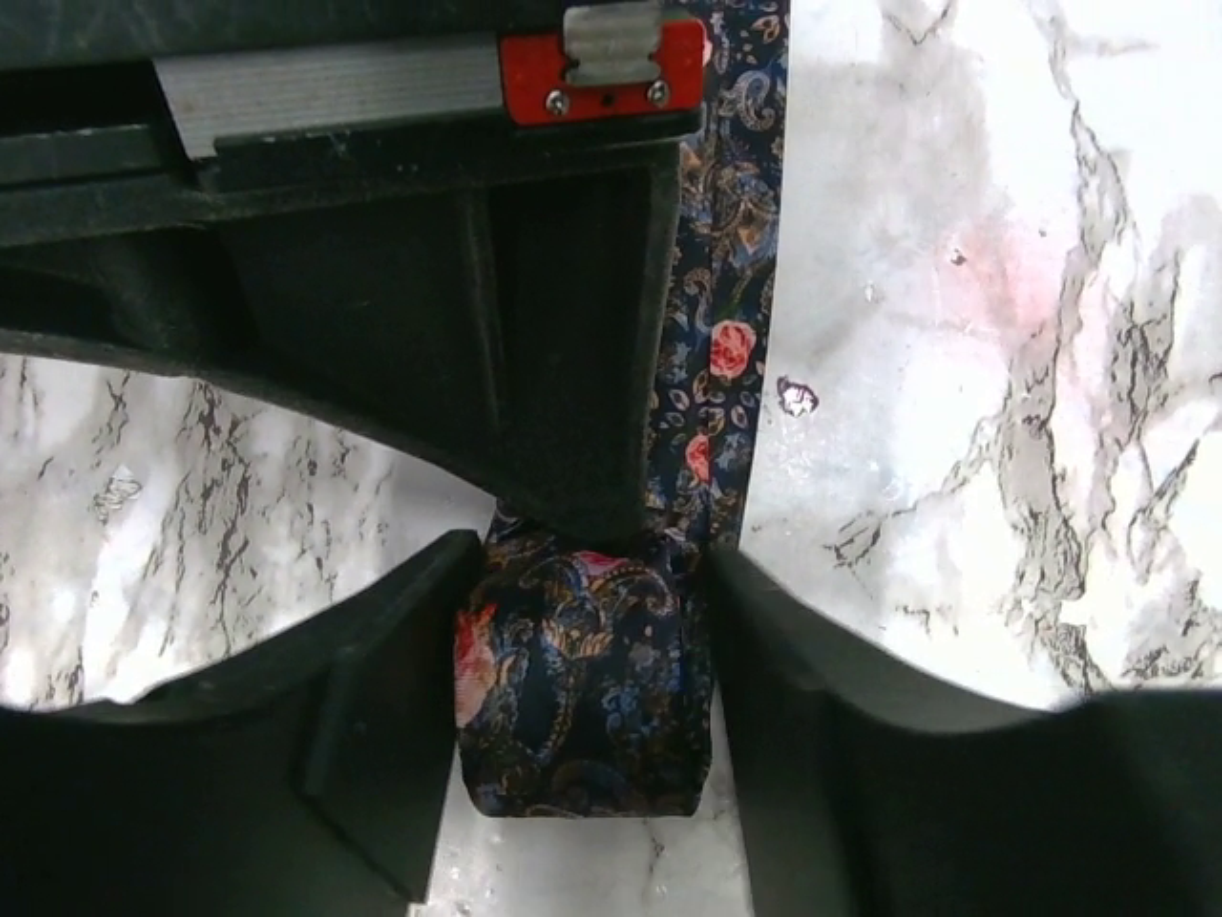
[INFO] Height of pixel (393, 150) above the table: 9 centimeters
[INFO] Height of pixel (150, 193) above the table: 8 centimeters
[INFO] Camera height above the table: 16 centimeters
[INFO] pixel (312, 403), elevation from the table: 5 centimeters
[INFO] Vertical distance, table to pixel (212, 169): 9 centimeters
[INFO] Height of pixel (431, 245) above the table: 6 centimeters
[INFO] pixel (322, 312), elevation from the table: 6 centimeters
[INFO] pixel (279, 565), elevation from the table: 0 centimeters
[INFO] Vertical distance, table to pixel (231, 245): 7 centimeters
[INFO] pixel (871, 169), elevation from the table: 0 centimeters
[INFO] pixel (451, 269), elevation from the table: 6 centimeters
